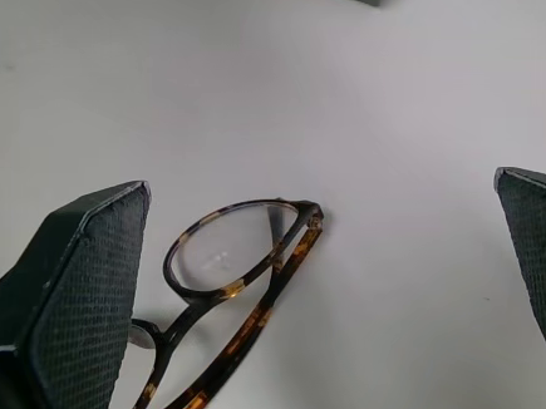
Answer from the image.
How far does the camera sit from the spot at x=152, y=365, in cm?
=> 16.5 cm
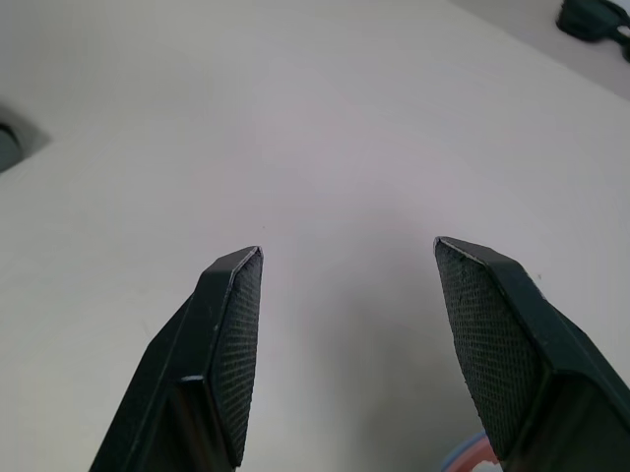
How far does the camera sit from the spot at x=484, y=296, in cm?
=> 7.3 cm
